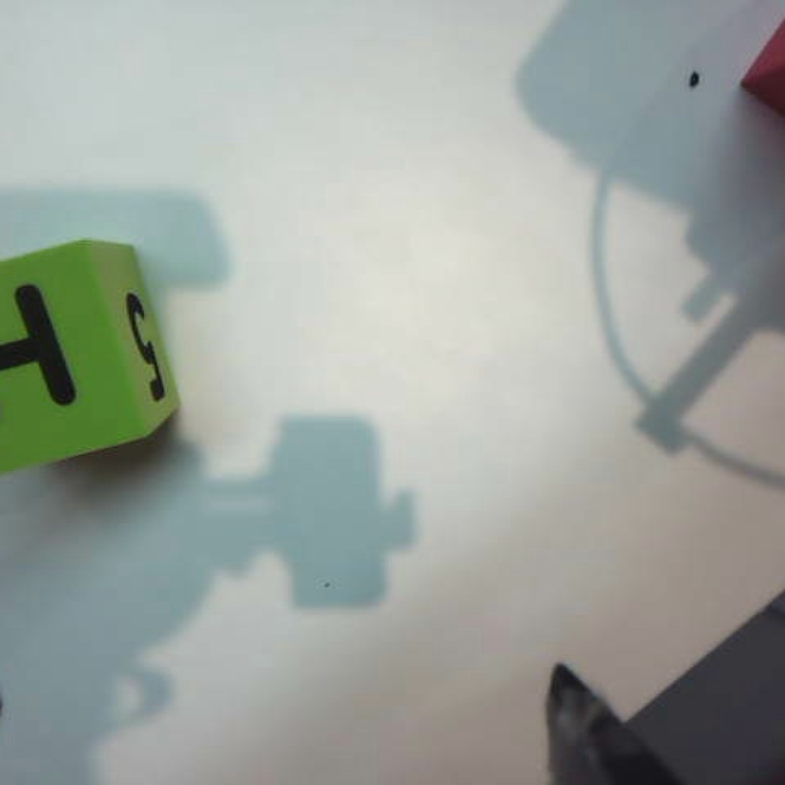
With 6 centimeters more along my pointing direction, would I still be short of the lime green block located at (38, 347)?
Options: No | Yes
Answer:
Yes
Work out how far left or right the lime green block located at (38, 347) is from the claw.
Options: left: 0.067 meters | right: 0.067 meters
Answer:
left: 0.067 meters
